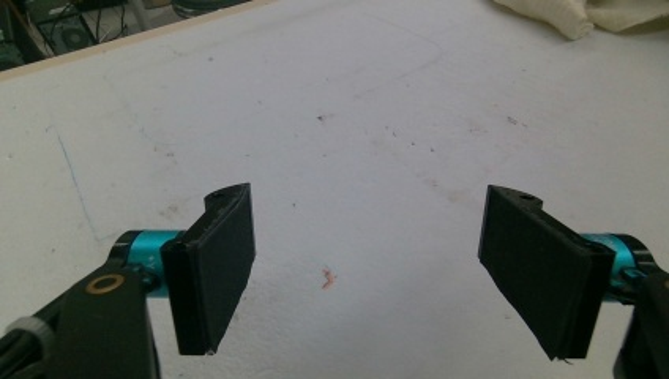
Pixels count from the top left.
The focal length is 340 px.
Compute the depth of point (355, 29) in camera coordinates.
15.1 inches.
Of point (229, 218) and point (87, 81), which is a longer way from the camera?
Point (87, 81).
Relative to point (377, 153), how far back does point (499, 48) sit?
4.0 inches.
Tell me which of point (158, 288) and point (153, 180) sits nearer to the lens.
Point (158, 288).
